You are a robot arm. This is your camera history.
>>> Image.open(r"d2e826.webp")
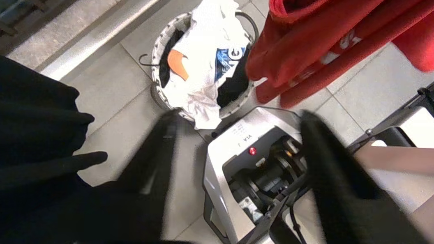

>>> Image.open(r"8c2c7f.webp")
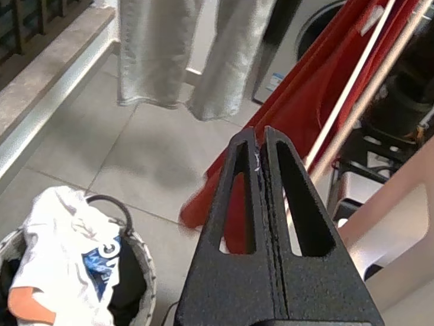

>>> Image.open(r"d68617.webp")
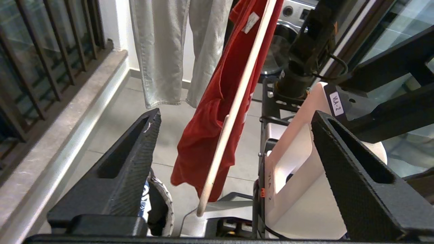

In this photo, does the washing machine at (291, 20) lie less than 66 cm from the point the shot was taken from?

no

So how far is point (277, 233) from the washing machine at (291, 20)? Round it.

I'd say 140 cm.

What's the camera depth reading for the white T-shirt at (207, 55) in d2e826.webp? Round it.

About 91 cm from the camera.

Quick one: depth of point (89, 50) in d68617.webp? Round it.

It's 126 cm away.

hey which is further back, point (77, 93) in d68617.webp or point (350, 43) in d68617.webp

Point (350, 43) in d68617.webp is farther.

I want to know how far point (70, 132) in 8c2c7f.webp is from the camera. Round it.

147 cm.

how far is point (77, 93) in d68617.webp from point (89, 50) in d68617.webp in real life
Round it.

roughly 27 cm

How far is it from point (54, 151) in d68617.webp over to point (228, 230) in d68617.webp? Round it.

Close to 86 cm.

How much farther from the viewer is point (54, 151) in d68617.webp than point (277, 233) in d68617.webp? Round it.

59 cm, approximately.

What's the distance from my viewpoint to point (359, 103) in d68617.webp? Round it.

That's 27 cm.

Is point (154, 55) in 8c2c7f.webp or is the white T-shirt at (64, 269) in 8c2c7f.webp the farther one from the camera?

Point (154, 55) in 8c2c7f.webp.

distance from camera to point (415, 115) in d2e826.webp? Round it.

Around 42 cm.

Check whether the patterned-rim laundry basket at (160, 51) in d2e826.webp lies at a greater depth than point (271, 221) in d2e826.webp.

yes

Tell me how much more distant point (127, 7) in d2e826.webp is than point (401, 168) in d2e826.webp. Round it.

Around 76 cm deeper.

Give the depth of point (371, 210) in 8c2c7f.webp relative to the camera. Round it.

Estimated at 44 cm.

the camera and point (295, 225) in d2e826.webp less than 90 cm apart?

yes

